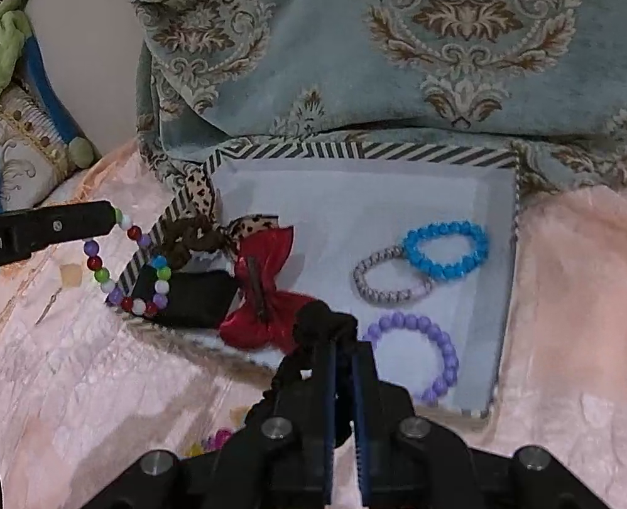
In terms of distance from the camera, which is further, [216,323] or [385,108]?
[385,108]

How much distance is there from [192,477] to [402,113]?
1.166ft

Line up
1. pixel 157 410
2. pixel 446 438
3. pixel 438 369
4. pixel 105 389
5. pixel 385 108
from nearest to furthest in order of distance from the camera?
pixel 446 438, pixel 438 369, pixel 157 410, pixel 105 389, pixel 385 108

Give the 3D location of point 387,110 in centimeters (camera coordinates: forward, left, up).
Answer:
(35.5, -7.1, 14.2)

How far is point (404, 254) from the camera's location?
11.71 inches

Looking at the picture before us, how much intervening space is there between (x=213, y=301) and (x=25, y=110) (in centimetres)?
81.8

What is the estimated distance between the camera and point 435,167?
1.109 feet

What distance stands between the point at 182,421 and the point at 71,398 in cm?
12.9

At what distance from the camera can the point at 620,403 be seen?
6.60 inches

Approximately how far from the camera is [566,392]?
188mm

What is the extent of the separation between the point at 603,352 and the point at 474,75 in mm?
262

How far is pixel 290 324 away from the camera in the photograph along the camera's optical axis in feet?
0.903

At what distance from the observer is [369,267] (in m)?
0.301

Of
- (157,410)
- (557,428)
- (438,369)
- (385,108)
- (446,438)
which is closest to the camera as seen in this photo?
(446,438)

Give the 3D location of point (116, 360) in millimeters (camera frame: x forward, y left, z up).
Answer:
(308, 180, -96)

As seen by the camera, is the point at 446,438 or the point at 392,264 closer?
the point at 446,438

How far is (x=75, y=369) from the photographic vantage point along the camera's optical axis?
11.92 inches

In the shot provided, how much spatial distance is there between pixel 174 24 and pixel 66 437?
0.468 metres

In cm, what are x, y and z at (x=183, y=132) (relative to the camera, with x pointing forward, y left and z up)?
(50.3, 18.5, 17.1)

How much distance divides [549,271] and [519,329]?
0.058 meters

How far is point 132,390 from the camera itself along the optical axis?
11.17 inches

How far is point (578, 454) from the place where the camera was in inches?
6.30

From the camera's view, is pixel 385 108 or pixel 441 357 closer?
pixel 441 357
